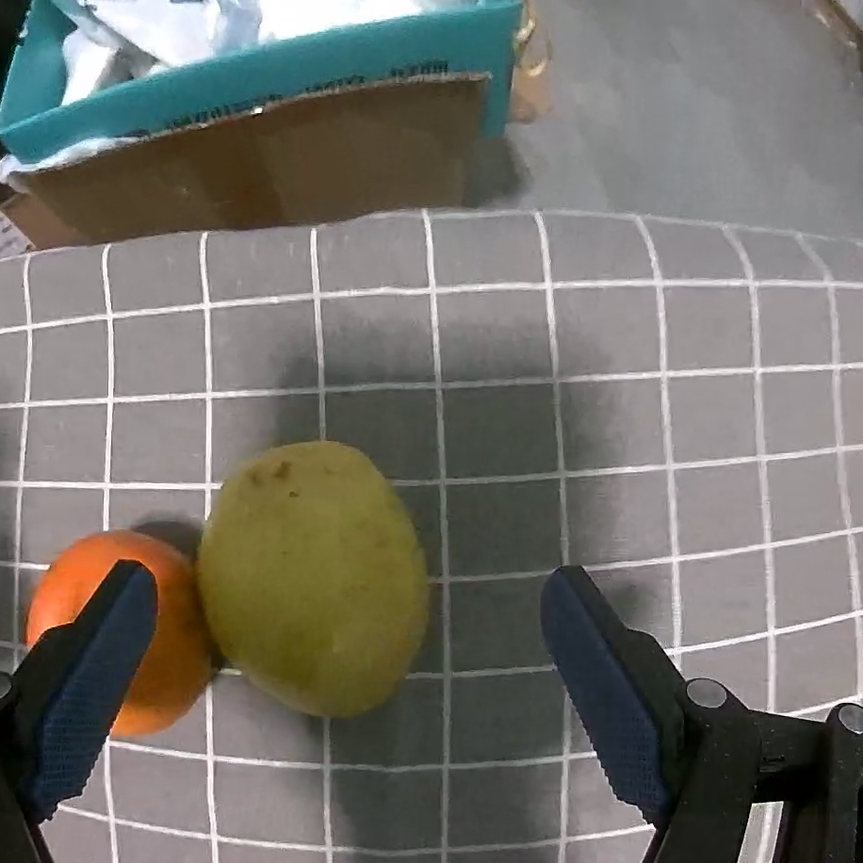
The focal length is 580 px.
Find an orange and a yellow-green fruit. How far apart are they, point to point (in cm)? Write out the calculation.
Orange: at (174, 673), depth ≈ 13.9 cm
Yellow-green fruit: at (311, 558), depth ≈ 13.0 cm
Offset across the image ≈ 5.1 cm
Depth offset = 13.9 - 13.0 = 0.9 cm
Distance = sqrt(offset across the image^2 + depth offset^2) = sqrt(5.1^2 + 0.9^2) = 5.2 cm
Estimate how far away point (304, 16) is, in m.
0.31
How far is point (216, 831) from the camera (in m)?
0.16
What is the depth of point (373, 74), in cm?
31.5
